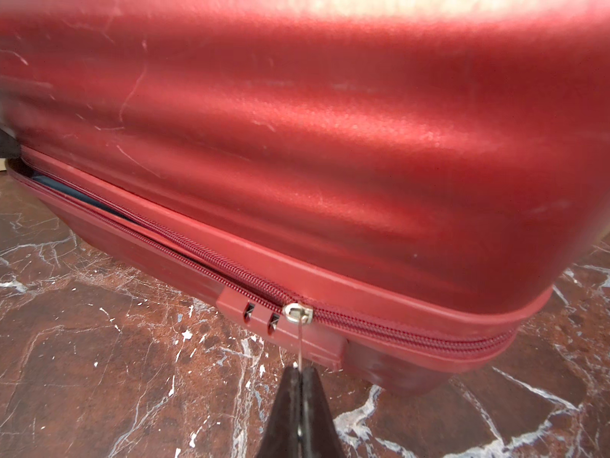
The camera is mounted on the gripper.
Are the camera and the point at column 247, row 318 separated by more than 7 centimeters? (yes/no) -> Yes.
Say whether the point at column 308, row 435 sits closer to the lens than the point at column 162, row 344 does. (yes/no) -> Yes.
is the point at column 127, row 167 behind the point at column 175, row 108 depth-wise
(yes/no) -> Yes.
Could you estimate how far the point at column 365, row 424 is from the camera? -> It's roughly 20.0 centimeters from the lens.
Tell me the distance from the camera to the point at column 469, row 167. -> About 6.0 centimeters from the camera.
